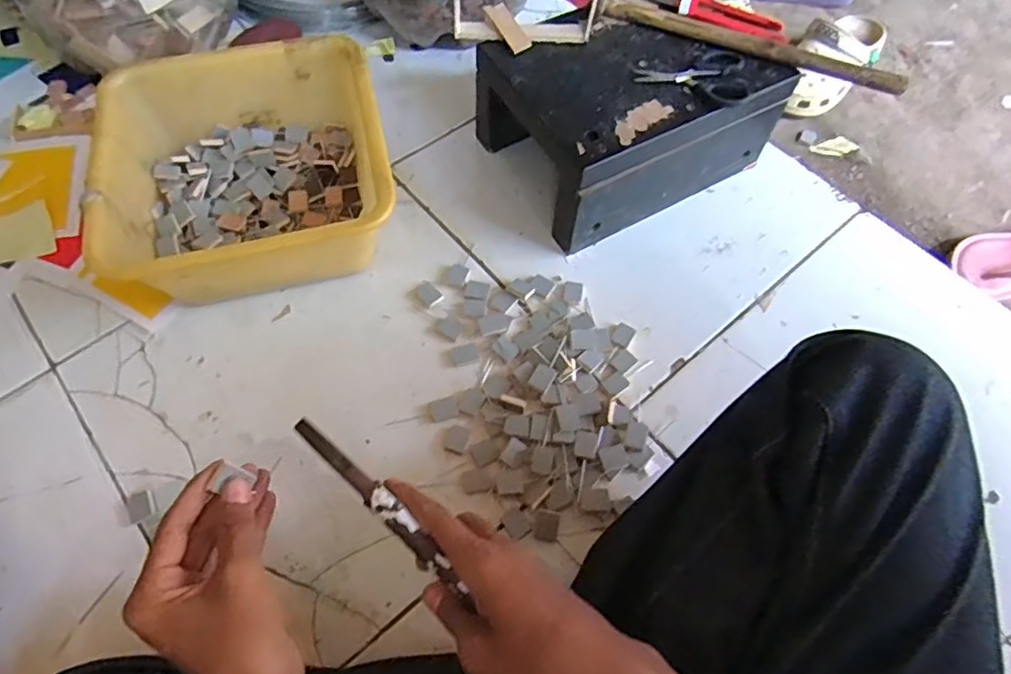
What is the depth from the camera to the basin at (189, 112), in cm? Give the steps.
Edges: (84, 184), (396, 186)
Real span across the view ≈ 32.3 cm
Span in pixels = sqrt((396 - 84)^2 + (186 - 184)^2) = 312 px
Focal length ≈ 620 px
Distance = focal length * real span / span in pixels = 620 * 32.3 / 312 = 64.2 cm
